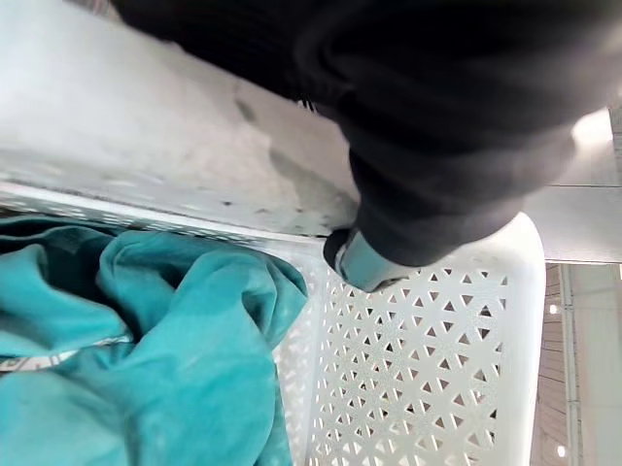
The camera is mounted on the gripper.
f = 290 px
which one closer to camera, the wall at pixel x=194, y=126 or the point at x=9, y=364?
the wall at pixel x=194, y=126
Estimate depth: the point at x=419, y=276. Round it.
0.16 m
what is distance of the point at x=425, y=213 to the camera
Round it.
0.06 m
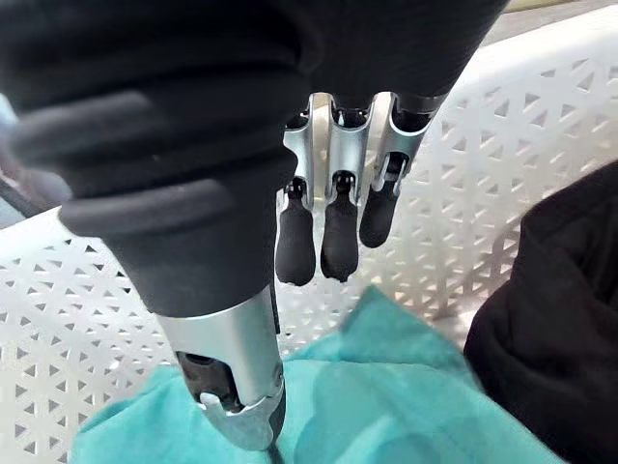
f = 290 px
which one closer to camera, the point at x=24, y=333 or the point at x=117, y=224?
the point at x=117, y=224
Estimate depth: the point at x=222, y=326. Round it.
0.06 m
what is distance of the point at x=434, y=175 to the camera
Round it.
0.15 m
